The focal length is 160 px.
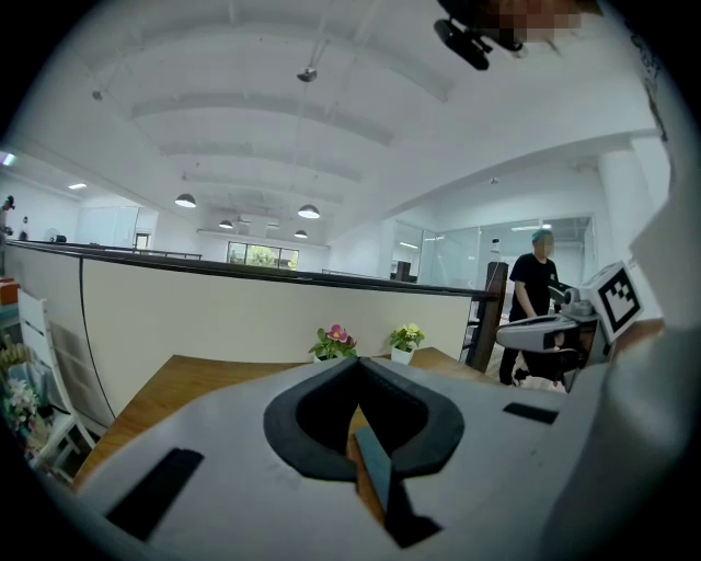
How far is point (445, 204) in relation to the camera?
3.501 m

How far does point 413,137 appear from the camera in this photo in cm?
213.5

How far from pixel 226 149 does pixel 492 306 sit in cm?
534.1

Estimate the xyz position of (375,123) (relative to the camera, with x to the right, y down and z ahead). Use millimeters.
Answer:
(332, -2705, 2283)

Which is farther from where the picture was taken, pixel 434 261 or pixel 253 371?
pixel 434 261

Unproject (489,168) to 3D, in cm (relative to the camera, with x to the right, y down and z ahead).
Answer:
(124.7, -102.0, 113.4)

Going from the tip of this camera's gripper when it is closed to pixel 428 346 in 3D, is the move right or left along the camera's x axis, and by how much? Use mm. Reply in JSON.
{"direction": "right", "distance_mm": 326}

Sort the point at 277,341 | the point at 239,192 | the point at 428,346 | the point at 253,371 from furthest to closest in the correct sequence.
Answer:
1. the point at 239,192
2. the point at 428,346
3. the point at 277,341
4. the point at 253,371

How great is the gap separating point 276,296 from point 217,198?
6.237 metres

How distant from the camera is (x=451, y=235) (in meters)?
3.688

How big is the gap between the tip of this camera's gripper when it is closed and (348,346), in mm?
338

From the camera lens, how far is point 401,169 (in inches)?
97.02

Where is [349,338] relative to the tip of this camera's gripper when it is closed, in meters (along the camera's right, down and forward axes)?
(-0.025, 0.112, 0.316)

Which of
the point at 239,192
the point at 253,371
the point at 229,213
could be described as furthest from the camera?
the point at 229,213

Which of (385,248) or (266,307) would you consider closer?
(266,307)

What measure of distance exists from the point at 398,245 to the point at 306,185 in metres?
2.960

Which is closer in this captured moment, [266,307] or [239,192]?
[266,307]

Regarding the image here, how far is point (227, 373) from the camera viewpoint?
13.41 inches

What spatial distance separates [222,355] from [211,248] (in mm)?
5868

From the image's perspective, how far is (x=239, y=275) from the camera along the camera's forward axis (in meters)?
0.407

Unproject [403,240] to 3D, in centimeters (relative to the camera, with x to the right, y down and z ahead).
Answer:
(112.4, -85.6, 379.4)

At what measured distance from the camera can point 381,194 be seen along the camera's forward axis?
3043mm

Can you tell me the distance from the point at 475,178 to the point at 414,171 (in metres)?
1.070

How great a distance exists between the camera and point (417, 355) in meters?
0.610

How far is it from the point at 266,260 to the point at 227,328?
490.9 centimetres

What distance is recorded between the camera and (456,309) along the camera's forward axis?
755 mm

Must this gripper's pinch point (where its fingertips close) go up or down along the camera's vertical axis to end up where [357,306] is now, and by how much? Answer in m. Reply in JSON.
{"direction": "down", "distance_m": 0.046}
